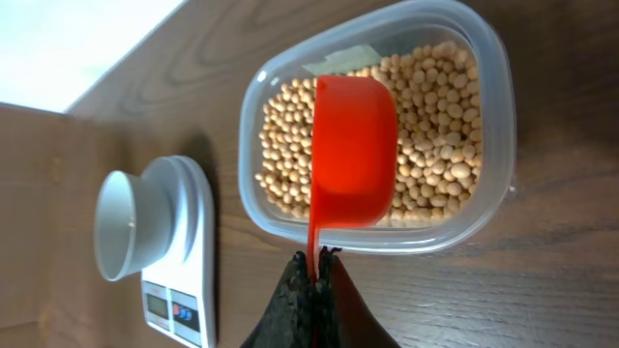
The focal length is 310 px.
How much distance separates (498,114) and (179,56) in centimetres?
45.2

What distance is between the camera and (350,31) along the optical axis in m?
0.171

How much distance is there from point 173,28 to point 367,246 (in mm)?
478

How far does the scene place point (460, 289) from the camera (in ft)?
0.619

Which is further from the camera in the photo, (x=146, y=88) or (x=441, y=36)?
(x=146, y=88)

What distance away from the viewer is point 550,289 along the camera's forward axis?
16.1 cm

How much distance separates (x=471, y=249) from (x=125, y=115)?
616 mm

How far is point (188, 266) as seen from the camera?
1.148 ft

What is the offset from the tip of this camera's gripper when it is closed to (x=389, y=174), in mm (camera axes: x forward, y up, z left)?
(8, 34, -27)

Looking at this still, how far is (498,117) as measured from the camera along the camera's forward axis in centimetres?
12.1

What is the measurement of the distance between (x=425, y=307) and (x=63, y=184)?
3.306 feet

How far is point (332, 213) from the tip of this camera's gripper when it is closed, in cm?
2.4

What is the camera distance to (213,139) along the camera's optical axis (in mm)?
380

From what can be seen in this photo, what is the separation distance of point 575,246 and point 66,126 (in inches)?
44.82

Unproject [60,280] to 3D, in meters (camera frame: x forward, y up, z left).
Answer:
(0.804, -0.281, 0.636)

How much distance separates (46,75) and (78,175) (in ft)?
0.781

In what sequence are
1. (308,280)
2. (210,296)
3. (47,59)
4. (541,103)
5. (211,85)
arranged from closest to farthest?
(308,280), (541,103), (210,296), (211,85), (47,59)

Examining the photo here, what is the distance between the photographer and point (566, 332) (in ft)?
0.511

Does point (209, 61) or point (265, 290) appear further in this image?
point (209, 61)

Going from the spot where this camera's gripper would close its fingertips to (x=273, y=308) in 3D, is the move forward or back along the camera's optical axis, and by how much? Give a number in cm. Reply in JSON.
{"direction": "back", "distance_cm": 2.5}

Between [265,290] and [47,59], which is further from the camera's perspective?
[47,59]

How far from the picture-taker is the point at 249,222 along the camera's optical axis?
1.062ft

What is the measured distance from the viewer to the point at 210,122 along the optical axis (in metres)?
0.388

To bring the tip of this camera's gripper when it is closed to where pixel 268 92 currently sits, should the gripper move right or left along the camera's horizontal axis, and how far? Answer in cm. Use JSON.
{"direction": "left", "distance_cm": 2.6}

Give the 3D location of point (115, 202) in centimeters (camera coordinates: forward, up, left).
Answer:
(38.9, -3.8, 23.8)

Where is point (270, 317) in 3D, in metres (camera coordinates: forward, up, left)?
(0.066, -0.031, 0.008)

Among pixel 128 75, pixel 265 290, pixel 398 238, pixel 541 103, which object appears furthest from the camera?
pixel 128 75
